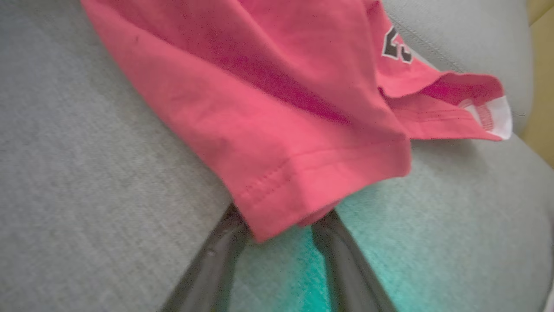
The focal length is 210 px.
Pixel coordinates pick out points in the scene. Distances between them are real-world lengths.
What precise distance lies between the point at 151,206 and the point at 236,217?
0.036 metres

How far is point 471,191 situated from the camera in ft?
0.455

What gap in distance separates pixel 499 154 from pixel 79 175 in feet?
0.942

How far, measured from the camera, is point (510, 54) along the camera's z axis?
1.408ft

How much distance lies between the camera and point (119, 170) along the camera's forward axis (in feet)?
0.300

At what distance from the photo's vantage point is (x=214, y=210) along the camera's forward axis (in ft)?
0.304

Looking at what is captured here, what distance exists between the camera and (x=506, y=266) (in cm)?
11.8

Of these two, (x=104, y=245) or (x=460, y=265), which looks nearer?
(x=104, y=245)

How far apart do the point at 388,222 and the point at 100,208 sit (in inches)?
5.20

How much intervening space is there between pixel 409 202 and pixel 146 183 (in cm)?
13.4

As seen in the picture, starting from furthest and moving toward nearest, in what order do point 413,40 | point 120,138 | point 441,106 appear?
point 413,40 → point 441,106 → point 120,138

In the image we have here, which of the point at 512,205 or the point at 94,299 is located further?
the point at 512,205

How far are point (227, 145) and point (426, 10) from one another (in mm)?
508

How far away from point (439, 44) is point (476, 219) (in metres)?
0.376

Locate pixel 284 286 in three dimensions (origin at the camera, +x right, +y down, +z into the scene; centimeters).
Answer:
(0.3, 4.6, 8.6)

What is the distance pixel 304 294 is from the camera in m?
0.087

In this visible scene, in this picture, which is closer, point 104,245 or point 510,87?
point 104,245

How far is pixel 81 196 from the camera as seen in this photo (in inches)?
3.31

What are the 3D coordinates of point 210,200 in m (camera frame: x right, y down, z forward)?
(-0.029, 0.012, 0.094)

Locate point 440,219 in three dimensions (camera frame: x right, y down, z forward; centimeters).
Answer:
(9.3, 2.6, 12.0)

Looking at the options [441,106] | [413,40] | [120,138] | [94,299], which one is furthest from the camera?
[413,40]

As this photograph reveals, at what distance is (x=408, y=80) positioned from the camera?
5.45 inches

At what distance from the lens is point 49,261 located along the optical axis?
0.074m
